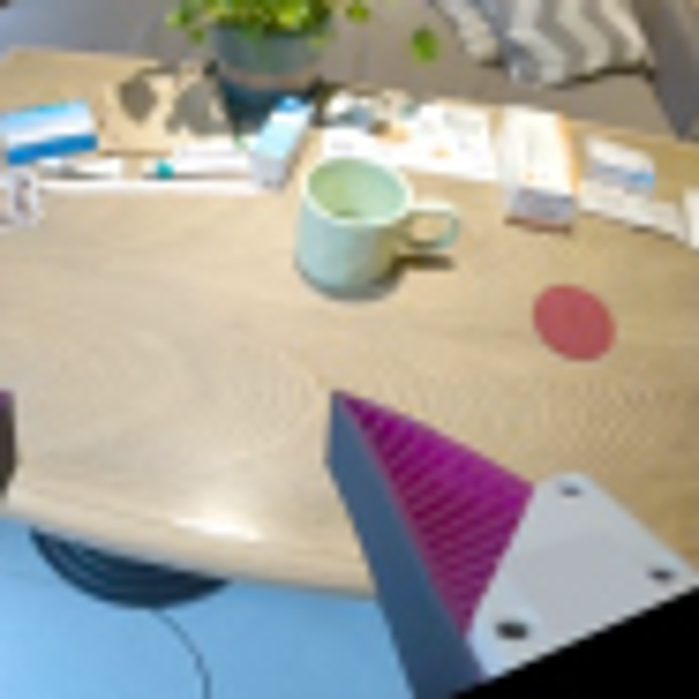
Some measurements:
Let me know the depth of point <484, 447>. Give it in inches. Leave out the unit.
20.8
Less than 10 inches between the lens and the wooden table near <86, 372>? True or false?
False.
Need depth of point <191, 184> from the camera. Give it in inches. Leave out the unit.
26.1
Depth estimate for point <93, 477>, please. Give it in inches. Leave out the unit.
17.8
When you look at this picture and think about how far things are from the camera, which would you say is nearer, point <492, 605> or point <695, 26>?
point <492, 605>
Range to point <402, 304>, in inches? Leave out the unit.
23.9
